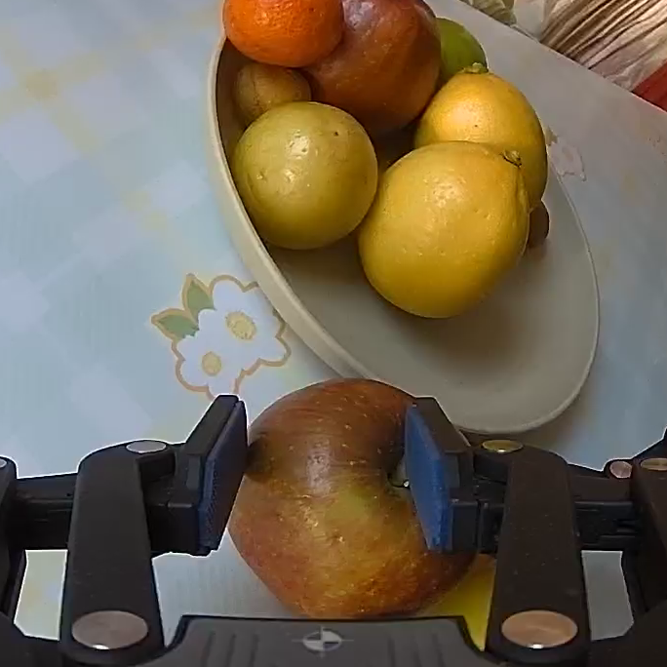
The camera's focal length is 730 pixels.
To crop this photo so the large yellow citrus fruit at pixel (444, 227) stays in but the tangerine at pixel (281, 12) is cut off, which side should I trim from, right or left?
left
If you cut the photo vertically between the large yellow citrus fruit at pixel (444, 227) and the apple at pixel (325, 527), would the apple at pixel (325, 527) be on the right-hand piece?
no
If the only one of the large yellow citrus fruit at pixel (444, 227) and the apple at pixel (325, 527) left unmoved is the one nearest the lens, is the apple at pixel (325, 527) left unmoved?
yes
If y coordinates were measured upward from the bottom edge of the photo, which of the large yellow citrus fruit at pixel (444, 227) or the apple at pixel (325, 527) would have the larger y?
the large yellow citrus fruit
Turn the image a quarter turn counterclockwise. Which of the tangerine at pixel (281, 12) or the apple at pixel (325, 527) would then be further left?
the tangerine
